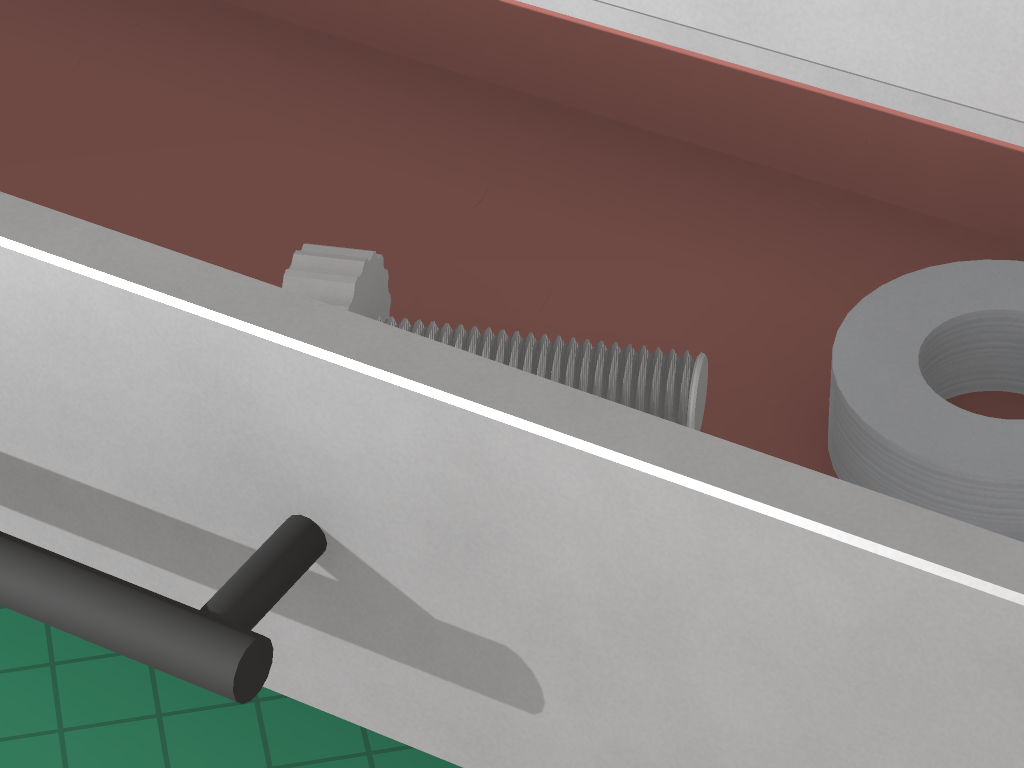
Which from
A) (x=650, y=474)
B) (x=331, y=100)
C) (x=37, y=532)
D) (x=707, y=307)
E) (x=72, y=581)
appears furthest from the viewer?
(x=331, y=100)

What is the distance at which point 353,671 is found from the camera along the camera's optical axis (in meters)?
0.52

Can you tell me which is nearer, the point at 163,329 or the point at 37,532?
the point at 163,329

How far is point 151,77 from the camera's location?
68.0 cm

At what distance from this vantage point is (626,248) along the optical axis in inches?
24.73

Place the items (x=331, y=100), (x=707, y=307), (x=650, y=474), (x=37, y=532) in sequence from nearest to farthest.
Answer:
(x=650, y=474) → (x=37, y=532) → (x=707, y=307) → (x=331, y=100)

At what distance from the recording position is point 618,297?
61.5cm

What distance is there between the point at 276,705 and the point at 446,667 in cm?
18.2

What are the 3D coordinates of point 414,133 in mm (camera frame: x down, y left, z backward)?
(-52, 20, -661)

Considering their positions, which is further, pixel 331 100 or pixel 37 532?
pixel 331 100

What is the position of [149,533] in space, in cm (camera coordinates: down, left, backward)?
(2.5, 6.0, -52.6)

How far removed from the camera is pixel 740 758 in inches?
18.94

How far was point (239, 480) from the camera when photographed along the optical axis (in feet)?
1.66

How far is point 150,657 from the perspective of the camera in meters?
0.48

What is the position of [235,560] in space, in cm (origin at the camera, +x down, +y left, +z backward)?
(2.9, 4.5, -51.8)

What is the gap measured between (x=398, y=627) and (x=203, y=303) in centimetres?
6.1

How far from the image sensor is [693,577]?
18.27 inches

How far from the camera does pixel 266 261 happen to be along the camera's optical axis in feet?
2.06

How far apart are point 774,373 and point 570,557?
0.13 m

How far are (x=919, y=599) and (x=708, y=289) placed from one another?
18.2 centimetres

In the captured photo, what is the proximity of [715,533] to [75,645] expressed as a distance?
0.898ft

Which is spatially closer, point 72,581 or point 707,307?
point 72,581

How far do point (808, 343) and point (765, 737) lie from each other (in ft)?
0.47
